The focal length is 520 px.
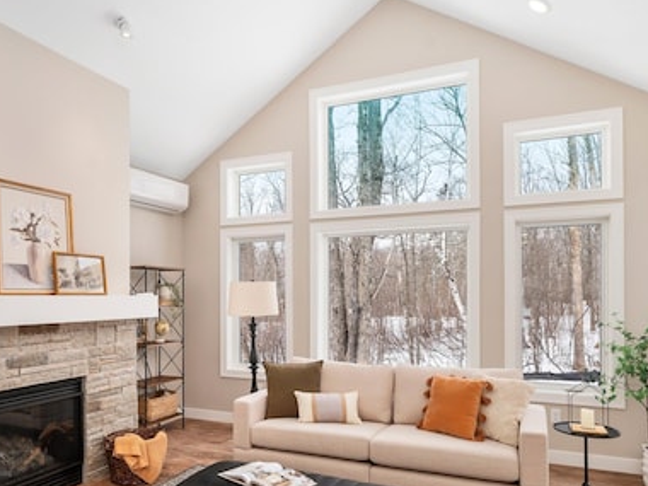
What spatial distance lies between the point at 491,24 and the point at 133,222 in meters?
3.67

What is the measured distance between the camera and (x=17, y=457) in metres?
3.34

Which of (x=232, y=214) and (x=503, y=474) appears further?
(x=232, y=214)

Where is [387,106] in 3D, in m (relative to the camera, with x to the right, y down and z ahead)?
(0.60, -1.30, 5.21)

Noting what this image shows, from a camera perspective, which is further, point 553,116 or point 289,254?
point 289,254

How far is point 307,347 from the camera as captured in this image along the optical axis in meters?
5.09

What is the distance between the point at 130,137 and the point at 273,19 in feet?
5.43

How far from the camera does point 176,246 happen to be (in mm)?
5651

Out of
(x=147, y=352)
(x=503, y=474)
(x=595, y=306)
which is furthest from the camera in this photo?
(x=147, y=352)

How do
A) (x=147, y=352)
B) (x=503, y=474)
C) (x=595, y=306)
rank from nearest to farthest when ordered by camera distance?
(x=503, y=474), (x=595, y=306), (x=147, y=352)

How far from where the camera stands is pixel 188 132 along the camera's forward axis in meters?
5.21

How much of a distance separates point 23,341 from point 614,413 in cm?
441

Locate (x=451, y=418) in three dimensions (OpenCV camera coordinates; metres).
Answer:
(0.82, 1.15, 3.36)

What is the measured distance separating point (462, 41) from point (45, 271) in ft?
12.8

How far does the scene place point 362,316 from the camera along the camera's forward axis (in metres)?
5.13

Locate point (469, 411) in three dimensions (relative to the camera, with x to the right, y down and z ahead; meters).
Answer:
(0.93, 1.10, 3.34)

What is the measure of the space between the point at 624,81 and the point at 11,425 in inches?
202

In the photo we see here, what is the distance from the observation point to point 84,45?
389 cm

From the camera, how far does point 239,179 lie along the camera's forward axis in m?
5.72

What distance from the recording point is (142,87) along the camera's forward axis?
4.51m

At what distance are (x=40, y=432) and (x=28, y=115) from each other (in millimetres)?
2237

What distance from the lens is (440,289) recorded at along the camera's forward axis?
191 inches

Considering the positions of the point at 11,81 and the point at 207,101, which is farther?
the point at 207,101
